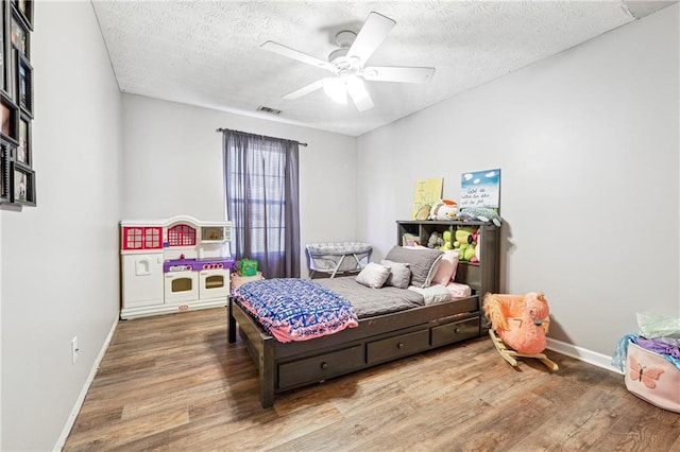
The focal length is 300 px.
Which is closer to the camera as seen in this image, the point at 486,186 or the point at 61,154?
the point at 61,154

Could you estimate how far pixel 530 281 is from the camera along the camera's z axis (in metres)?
2.92

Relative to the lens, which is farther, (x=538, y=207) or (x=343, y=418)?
(x=538, y=207)

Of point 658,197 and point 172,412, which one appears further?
point 658,197

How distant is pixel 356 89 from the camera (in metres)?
2.51

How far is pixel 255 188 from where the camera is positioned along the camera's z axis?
4488 mm

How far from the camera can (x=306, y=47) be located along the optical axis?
262 centimetres

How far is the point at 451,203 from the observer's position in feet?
11.6

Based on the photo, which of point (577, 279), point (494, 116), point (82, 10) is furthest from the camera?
point (494, 116)

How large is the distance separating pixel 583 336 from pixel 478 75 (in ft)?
8.71

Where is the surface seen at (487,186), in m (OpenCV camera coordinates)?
(1.60, -0.43, 3.27)

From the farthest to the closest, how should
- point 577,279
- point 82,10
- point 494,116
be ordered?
point 494,116 > point 577,279 > point 82,10

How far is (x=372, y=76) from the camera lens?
2414 mm

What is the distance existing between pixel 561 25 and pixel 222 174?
4038mm

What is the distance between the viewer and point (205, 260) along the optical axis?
396 cm

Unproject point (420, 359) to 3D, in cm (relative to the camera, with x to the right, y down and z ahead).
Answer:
(68, 113, 255)

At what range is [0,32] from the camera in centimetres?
99

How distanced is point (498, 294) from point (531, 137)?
5.17 feet

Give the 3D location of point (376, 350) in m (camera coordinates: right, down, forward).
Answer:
(0.29, 0.98, 2.37)

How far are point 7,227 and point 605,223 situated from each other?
140 inches

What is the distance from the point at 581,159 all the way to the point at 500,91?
3.60ft

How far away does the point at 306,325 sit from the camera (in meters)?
1.99

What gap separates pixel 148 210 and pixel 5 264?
317cm
